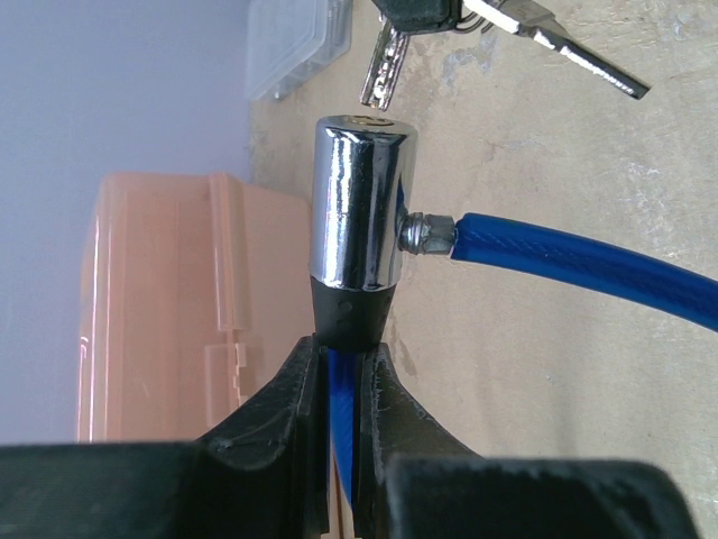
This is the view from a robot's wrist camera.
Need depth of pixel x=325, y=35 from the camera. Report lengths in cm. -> 50.2
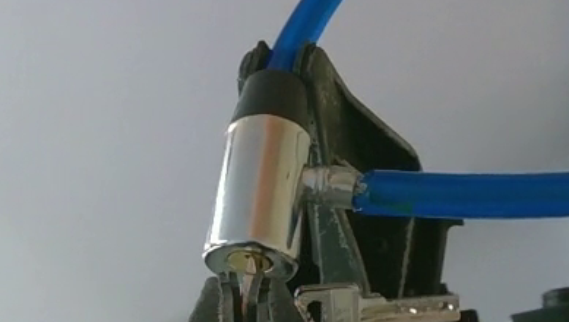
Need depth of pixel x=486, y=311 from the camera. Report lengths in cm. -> 81.8
